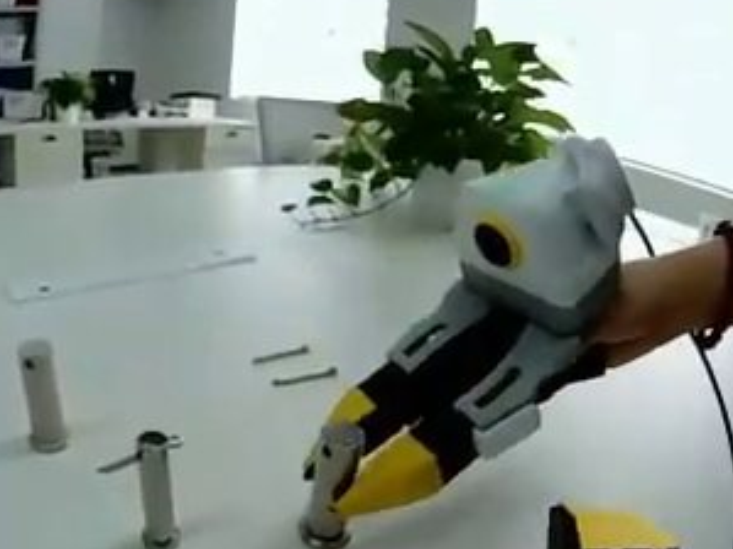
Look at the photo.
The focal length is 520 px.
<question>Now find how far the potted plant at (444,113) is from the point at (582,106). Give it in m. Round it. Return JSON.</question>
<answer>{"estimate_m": 1.95}</answer>
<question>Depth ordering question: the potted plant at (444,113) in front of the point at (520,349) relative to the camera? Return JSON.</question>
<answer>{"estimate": false}</answer>
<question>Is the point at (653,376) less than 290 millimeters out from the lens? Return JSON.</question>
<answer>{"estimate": false}</answer>
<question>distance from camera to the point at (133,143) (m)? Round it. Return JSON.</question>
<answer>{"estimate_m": 4.15}</answer>
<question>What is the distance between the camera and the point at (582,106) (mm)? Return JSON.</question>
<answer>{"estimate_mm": 2396}</answer>
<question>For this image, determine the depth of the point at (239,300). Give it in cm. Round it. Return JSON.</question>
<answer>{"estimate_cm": 50}</answer>
